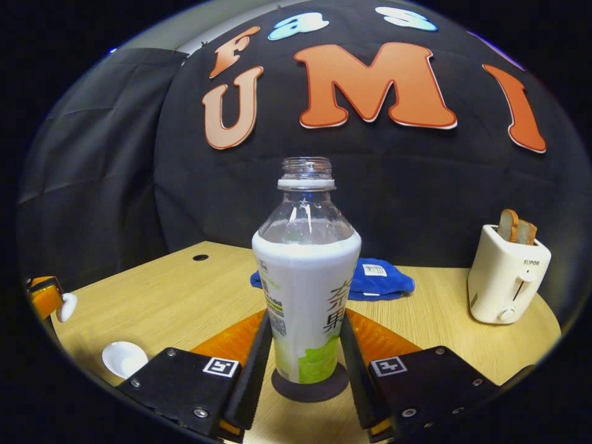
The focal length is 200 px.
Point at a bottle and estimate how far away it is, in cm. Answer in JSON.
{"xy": [306, 239], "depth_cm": 8.3}
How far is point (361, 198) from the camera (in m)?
0.43
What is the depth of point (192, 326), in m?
0.26
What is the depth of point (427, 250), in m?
0.41
